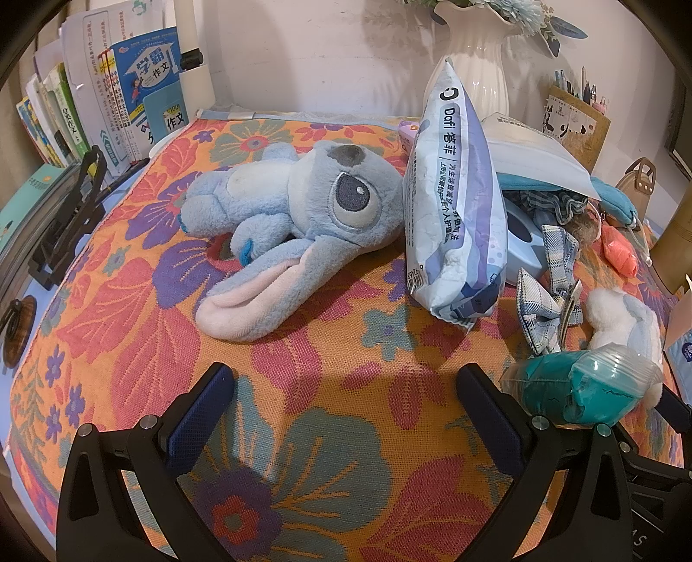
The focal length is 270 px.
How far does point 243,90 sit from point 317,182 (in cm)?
37.4

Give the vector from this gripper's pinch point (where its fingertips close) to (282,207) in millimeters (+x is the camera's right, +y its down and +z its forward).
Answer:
(-31, -77, 2)

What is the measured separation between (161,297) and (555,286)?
0.231 metres

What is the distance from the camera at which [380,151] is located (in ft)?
0.785

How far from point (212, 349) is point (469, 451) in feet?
0.423

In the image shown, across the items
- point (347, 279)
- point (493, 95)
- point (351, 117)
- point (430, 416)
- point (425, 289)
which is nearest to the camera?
point (425, 289)

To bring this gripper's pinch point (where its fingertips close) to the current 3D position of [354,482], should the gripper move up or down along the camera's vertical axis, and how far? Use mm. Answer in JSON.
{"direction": "down", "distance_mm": 42}

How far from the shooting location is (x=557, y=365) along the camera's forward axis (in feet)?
0.230

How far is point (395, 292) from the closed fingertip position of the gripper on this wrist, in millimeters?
45

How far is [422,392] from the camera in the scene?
0.107 metres

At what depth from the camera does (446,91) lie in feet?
0.291

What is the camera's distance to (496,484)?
0.255ft

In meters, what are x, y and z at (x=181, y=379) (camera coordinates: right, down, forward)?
(-0.079, 0.045, 0.108)

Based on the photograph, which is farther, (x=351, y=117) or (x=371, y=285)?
(x=351, y=117)

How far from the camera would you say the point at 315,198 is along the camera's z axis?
0.399 feet

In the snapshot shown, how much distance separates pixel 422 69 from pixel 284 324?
37.4cm

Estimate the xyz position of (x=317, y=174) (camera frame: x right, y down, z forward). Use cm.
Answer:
(-1.2, -5.7, 12.2)

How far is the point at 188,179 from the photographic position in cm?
21.9

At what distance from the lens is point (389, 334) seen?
0.409 ft

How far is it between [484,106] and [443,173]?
0.614 feet

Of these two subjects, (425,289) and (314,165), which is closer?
(425,289)

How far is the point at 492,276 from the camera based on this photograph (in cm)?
7.4

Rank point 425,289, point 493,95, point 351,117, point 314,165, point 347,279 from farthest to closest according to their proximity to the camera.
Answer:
1. point 351,117
2. point 493,95
3. point 347,279
4. point 314,165
5. point 425,289

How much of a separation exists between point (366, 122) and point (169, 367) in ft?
1.072

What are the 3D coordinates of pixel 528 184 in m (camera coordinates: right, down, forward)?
(0.108, -0.061, 0.118)

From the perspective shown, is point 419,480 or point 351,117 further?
point 351,117

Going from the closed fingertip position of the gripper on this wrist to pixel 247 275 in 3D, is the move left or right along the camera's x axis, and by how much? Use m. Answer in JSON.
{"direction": "left", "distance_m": 0.044}
